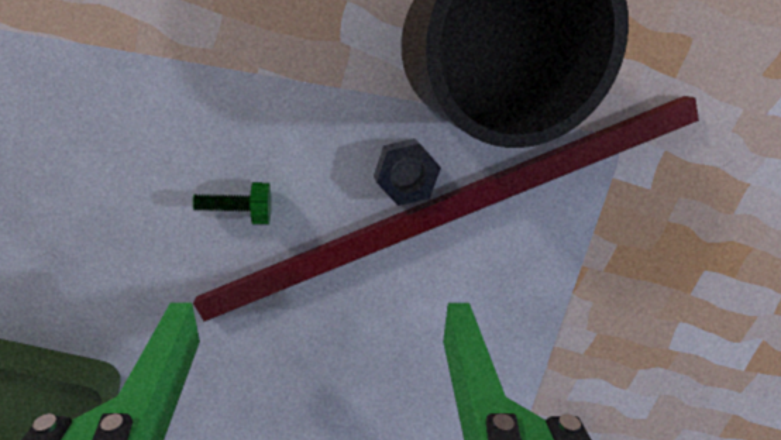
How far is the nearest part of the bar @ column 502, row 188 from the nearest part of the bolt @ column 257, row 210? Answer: 0.017 m.
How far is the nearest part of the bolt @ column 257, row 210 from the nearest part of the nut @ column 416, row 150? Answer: 0.036 m.
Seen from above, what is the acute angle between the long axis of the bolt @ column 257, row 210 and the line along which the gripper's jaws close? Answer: 2°.
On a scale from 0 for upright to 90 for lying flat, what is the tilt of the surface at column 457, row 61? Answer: 90°.
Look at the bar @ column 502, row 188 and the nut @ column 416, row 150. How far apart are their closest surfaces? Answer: 0.004 m.
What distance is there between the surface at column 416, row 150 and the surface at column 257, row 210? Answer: 0.056 m.
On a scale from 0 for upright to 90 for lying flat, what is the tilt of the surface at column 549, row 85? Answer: 1°.
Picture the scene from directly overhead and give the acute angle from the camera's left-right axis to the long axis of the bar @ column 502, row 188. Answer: 21°.
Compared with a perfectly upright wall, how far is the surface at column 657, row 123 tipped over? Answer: 89°.
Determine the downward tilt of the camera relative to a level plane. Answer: 70°.
